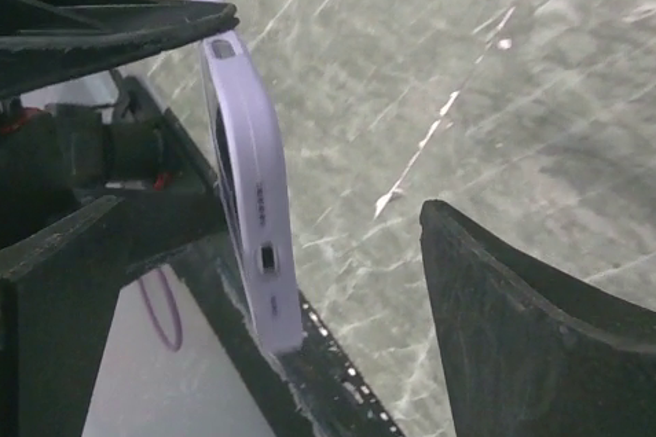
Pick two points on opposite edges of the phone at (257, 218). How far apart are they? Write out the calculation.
Real size ≈ 9.2 cm
Edges: (230, 30), (278, 353)
Size in the image = √((278 − 230)² + (353 − 30)²) = 327 px
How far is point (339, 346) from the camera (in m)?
0.46
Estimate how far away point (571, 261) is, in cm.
33.0
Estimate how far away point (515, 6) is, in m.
0.35
